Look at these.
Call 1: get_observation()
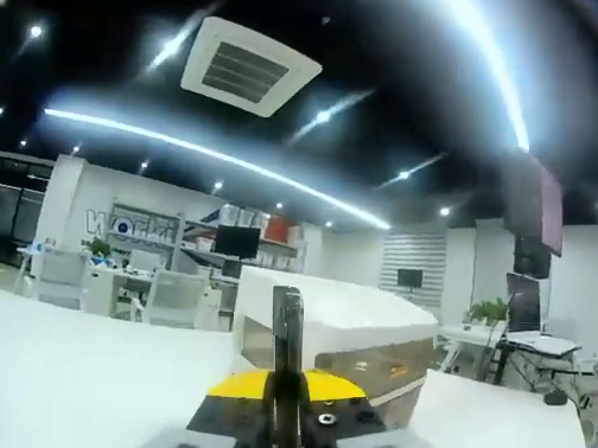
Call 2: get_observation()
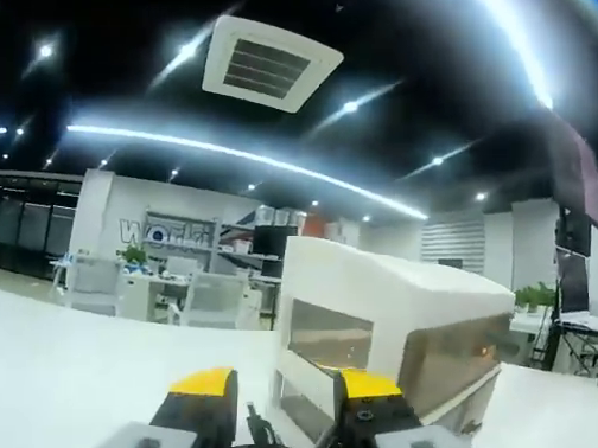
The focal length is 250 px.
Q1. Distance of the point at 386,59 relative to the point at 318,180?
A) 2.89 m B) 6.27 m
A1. A)

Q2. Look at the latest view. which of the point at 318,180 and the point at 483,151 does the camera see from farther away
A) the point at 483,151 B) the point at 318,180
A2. B)

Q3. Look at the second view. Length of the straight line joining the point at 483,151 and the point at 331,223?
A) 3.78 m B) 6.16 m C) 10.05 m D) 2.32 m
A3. A)

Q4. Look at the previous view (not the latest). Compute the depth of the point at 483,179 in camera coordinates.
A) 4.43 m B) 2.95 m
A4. B)

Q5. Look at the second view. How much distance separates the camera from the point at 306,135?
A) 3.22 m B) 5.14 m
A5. A)

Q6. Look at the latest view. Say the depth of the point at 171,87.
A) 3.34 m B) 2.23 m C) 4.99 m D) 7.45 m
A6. B)

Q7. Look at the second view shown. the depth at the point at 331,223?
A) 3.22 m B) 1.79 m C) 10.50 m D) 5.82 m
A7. D)

